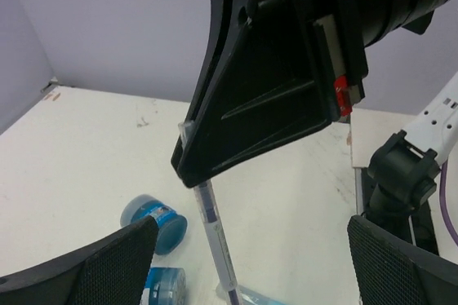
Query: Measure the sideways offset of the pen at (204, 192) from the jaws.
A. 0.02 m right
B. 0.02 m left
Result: B. 0.02 m left
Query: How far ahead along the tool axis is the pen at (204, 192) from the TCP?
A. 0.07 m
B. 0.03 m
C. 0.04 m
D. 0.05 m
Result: B. 0.03 m
